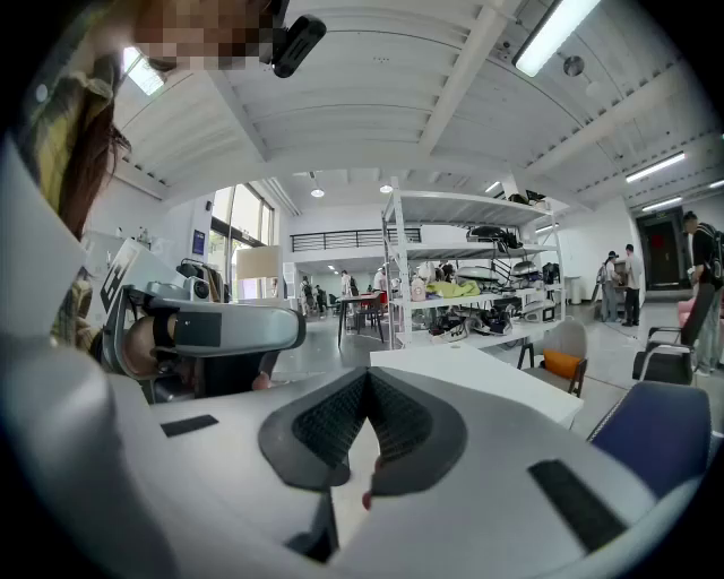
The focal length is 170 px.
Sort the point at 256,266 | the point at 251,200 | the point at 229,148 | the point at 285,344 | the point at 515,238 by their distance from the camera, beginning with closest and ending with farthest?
the point at 285,344, the point at 515,238, the point at 229,148, the point at 256,266, the point at 251,200

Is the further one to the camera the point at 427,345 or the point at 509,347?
the point at 509,347

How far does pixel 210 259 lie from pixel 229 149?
9.156ft

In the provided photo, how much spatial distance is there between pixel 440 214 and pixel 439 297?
928 millimetres

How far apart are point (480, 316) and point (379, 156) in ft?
6.907

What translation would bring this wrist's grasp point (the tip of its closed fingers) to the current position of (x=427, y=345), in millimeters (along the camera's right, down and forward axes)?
(493, 469, 1171)

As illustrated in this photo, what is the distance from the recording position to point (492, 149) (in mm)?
1657

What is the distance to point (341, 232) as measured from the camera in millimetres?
7408

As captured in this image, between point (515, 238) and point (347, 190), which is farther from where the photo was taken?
point (347, 190)

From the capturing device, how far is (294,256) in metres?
7.126

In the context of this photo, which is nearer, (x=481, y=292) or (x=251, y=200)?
(x=481, y=292)

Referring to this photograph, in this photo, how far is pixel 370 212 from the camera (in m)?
7.386

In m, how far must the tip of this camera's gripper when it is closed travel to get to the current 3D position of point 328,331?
3.786

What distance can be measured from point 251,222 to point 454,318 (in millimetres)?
6284

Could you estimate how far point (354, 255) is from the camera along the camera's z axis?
7320mm

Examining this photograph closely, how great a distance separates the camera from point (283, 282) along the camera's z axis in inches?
137.49

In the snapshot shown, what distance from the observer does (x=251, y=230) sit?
195.52 inches

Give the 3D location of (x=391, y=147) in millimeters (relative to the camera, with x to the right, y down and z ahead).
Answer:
(308, -1624, 1754)

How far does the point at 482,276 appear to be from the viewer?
1316mm

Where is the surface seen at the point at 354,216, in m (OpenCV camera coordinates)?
(-0.537, -2.884, 7.352)

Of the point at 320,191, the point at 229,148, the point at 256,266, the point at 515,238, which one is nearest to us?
the point at 515,238

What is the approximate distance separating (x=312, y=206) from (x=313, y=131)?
5.996 meters

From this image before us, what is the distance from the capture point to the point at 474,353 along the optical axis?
774 mm

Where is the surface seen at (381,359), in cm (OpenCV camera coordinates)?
(8.4, 43.2, 88.6)

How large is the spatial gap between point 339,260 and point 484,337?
6.520m

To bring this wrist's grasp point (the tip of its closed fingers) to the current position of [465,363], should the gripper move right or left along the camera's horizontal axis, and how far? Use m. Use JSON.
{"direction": "right", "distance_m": 0.472}

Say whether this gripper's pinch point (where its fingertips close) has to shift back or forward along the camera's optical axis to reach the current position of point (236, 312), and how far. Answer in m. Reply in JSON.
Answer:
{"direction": "back", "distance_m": 0.027}
